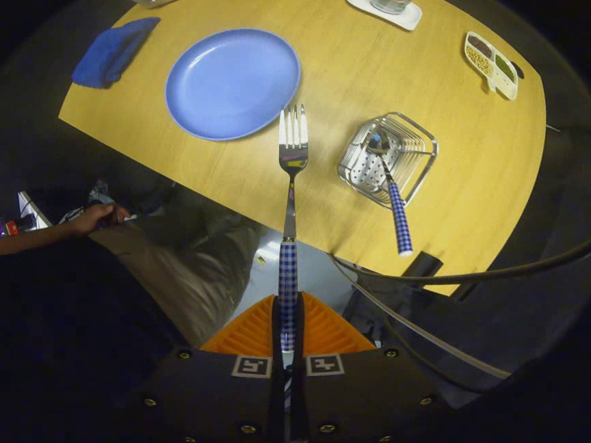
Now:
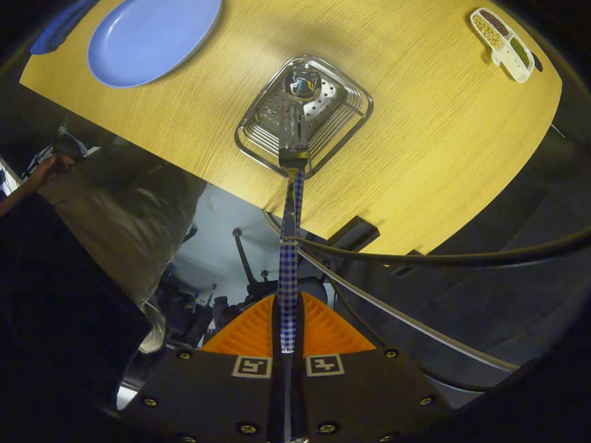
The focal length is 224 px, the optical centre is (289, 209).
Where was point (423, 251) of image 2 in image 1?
[477, 272]
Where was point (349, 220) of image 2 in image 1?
[416, 256]
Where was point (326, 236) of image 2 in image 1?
[398, 274]
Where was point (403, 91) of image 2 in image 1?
[439, 136]
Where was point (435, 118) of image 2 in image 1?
[465, 153]
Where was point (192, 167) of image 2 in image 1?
[276, 222]
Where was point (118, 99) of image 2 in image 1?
[197, 154]
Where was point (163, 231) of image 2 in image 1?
[227, 295]
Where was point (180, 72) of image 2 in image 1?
[264, 132]
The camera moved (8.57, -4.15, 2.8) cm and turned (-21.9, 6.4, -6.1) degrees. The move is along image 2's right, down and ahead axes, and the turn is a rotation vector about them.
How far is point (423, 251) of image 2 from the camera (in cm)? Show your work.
In image 1: (477, 272)
Lens distortion: too large to triangulate
Depth by eye: about 40.1 cm
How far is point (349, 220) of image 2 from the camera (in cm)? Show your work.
In image 1: (416, 256)
Lens distortion: too large to triangulate
Depth by eye: about 34.7 cm
